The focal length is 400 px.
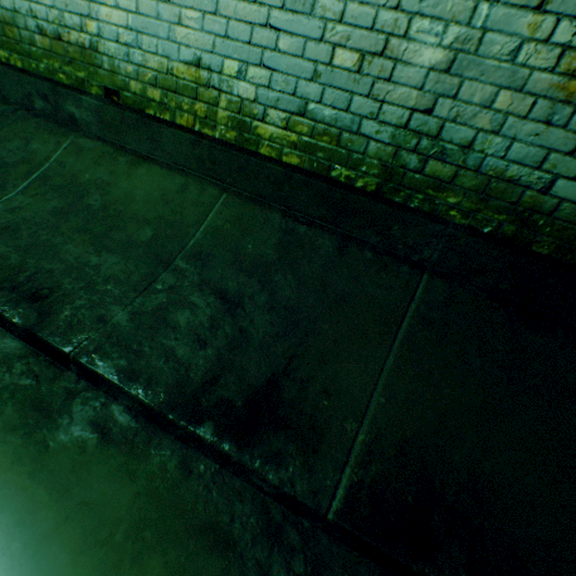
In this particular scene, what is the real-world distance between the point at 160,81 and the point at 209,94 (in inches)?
14.7

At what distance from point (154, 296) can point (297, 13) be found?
1.60 metres

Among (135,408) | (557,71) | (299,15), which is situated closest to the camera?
(135,408)

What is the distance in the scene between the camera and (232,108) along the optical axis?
2407mm

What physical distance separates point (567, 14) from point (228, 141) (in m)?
1.69

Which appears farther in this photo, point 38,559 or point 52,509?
point 52,509

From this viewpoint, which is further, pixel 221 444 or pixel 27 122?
pixel 27 122

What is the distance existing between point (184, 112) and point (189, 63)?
11.3 inches

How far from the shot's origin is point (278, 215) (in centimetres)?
240

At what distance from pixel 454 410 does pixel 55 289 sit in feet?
6.61

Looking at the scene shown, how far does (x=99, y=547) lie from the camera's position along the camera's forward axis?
1.29 meters

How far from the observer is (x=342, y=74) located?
2.09 meters

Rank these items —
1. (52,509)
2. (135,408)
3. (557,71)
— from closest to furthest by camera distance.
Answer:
(52,509) < (135,408) < (557,71)

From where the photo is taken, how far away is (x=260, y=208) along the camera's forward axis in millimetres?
2428

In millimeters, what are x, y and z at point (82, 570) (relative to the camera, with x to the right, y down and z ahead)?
(-665, 910, 1231)

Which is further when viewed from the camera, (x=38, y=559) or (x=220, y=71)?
(x=220, y=71)

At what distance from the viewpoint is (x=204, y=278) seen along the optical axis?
7.19 ft

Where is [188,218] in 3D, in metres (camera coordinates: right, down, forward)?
(-0.62, -0.43, 2.40)

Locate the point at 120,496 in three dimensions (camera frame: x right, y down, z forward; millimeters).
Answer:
(-625, 770, 1429)

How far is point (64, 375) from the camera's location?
5.76 ft

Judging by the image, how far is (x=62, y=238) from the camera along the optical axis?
2.24 meters

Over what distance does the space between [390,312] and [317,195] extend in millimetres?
780

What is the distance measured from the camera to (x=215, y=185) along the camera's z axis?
254 cm
